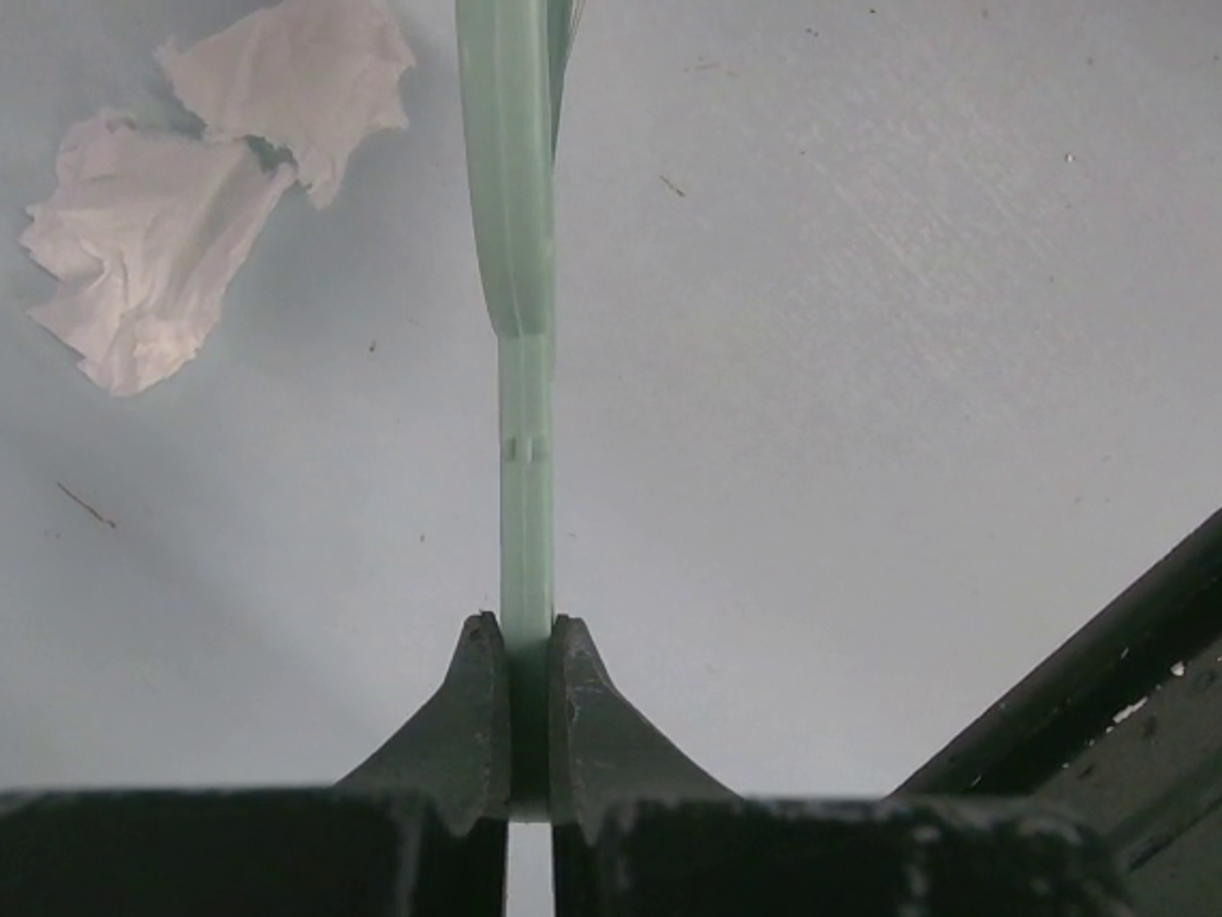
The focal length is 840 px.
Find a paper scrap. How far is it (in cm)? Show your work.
Location: (150, 223)
Opposite edges: (75, 349), (190, 139)
Apparent span = sqrt((190 - 75)^2 + (349 - 139)^2) = 239 px
Physical span: about 7.7 cm
Depth = focal length * physical span / apparent span = 840 * 7.7 / 239 = 27.1 cm
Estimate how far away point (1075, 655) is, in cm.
33.4
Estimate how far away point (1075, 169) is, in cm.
28.4
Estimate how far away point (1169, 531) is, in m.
0.32
